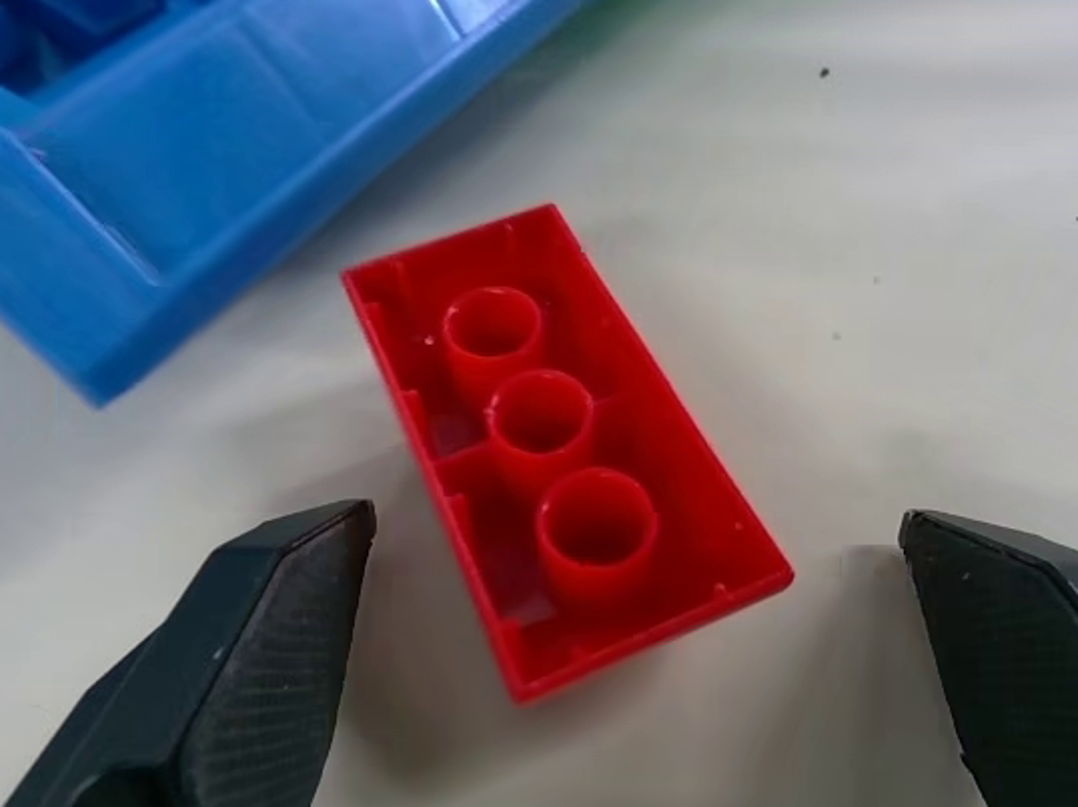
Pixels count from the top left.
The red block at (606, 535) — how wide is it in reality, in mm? approx. 30 millimeters
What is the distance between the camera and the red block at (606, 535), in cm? approx. 9.5 centimeters
